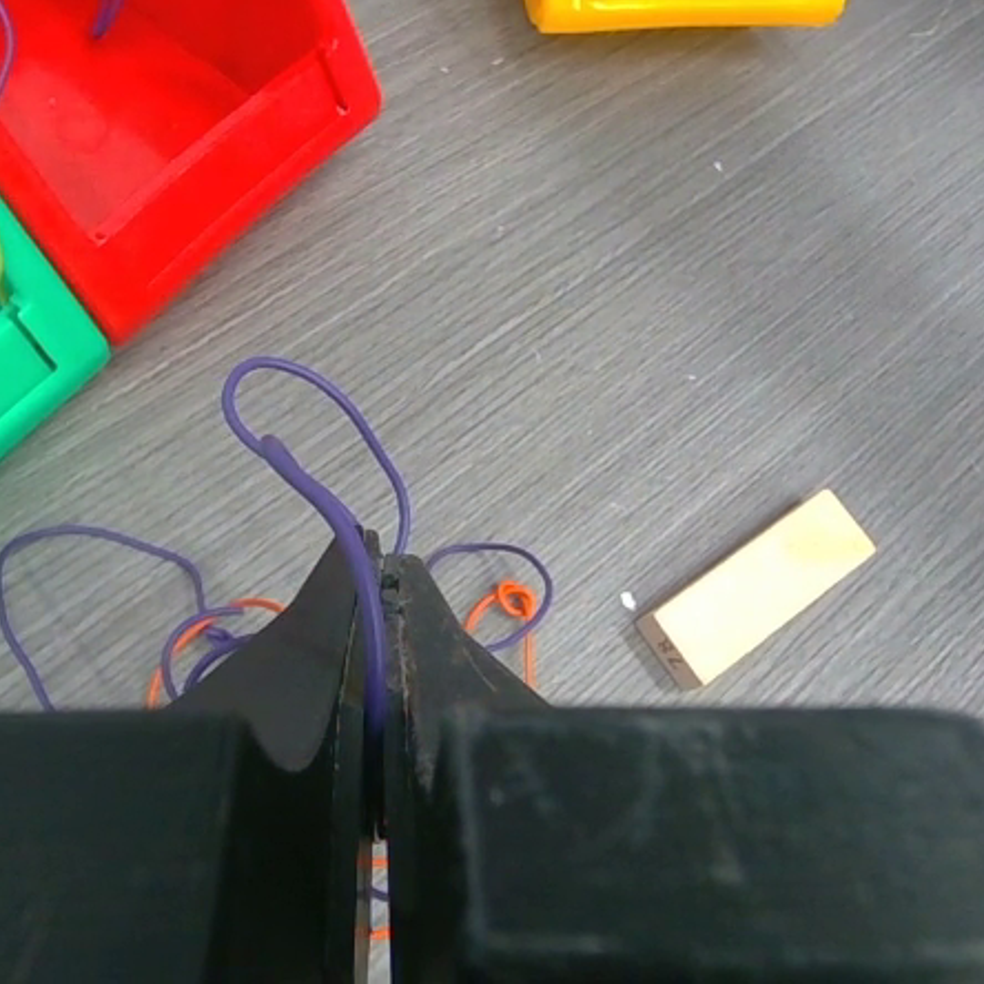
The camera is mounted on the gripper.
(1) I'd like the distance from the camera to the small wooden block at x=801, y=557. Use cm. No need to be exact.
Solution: Depth: 29 centimeters.
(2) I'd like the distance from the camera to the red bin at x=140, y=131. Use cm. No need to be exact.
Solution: Depth: 32 centimeters.
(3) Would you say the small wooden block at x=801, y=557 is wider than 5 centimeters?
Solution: no
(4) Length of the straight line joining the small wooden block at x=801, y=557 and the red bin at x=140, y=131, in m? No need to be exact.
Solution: Estimated: 0.25 meters.
